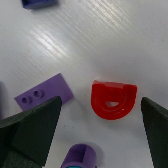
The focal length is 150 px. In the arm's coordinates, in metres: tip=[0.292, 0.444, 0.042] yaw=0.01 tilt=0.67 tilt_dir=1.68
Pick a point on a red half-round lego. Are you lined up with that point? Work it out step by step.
Red half-round lego: at (114, 99)
Where the gripper would land if it went straight down: (101, 98)
Gap right in the image ≈ 0.014 m
Gap up in the image ≈ -0.001 m
Image right, in the arm's axes = (cos(yaw), sin(yaw)) = (cos(0.01), sin(0.01)) = (1.000, 0.010)
Image up, in the arm's axes = (-sin(yaw), cos(yaw)) = (-0.010, 1.000)
Move = gap right × image right + gap up × image up = 0.014 × (1.000, 0.010) + (-0.001) × (-0.010, 1.000) = (0.014, -0.001) m
Target = tip + move = (0.292, 0.444) + (0.014, -0.001) = (0.306, 0.443) m
Distance to move = √(0.014² + (-0.001)²) = 0.014 m
Lined up (within 0.02 m)? 0.014 < 0.02, so yes
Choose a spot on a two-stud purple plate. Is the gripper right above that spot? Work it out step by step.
Two-stud purple plate: at (44, 94)
Where the gripper would land if it went straight down: (101, 98)
Gap right in the image ≈ -0.059 m
Gap up in the image ≈ 0.005 m
Image right, in the arm's axes = (cos(yaw), sin(yaw)) = (cos(0.01), sin(0.01)) = (1.000, 0.010)
Image up, in the arm's axes = (-sin(yaw), cos(yaw)) = (-0.010, 1.000)
Move = gap right × image right + gap up × image up = -0.059 × (1.000, 0.010) + 0.005 × (-0.010, 1.000) = (-0.059, 0.004) m
Target = tip + move = (0.292, 0.444) + (-0.059, 0.004) = (0.233, 0.448) m
Distance to move = √((-0.059)² + 0.004²) = 0.059 m
Lined up (within 0.02 m)? 0.059 ≥ 0.02, so no
